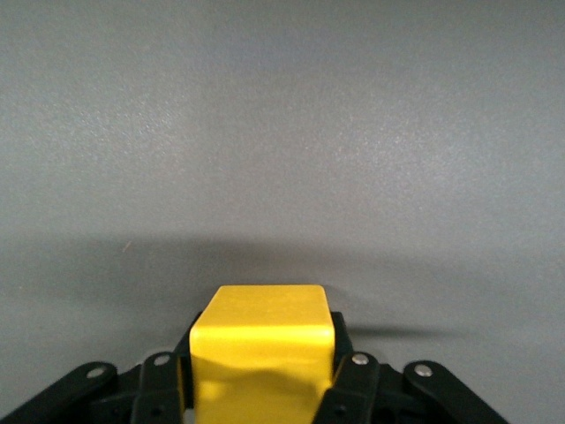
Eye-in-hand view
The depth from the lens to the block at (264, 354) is 110 millimetres.
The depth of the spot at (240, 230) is 166 millimetres.
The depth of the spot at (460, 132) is 161 millimetres.
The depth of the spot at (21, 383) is 174 millimetres.
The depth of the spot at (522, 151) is 161 millimetres.
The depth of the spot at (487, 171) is 162 millimetres.
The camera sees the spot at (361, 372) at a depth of 107 millimetres.
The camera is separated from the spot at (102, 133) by 166 millimetres.
